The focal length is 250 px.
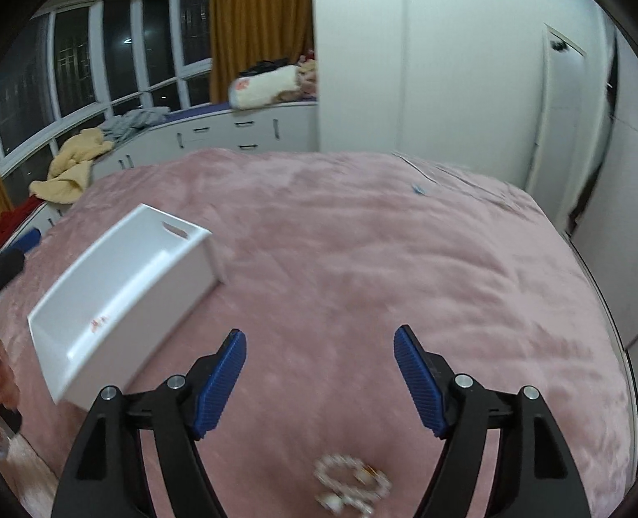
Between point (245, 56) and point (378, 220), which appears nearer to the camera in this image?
point (378, 220)

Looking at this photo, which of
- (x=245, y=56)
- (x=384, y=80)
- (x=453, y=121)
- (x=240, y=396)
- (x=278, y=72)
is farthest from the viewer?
(x=245, y=56)

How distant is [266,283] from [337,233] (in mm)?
152

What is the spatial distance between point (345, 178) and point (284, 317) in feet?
1.22

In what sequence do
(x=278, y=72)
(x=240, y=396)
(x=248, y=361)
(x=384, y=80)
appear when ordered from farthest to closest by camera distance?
(x=278, y=72) → (x=384, y=80) → (x=248, y=361) → (x=240, y=396)

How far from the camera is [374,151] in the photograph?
114.6 centimetres

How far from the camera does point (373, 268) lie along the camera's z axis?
0.37 meters

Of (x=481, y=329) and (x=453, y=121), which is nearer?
(x=481, y=329)

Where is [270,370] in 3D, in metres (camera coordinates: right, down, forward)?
(-0.056, 0.128, 0.268)

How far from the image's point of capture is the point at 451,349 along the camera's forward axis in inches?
10.39

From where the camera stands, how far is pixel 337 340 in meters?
0.29

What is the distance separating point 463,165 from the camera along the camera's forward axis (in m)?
1.11

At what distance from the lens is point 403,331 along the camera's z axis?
106 millimetres

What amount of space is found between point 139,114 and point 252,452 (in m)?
2.22

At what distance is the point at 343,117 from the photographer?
41.35 inches

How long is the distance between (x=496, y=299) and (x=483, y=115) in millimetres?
1121

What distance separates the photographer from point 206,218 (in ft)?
1.51

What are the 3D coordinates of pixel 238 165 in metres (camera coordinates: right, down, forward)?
(-0.231, -0.270, 0.665)

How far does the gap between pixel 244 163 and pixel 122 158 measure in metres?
1.43

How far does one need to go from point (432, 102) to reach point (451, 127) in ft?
0.52

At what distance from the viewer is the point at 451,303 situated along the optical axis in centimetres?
31.2

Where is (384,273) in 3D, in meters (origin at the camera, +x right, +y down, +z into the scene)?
(0.096, 0.021, 0.365)

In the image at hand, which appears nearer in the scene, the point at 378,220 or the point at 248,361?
the point at 248,361
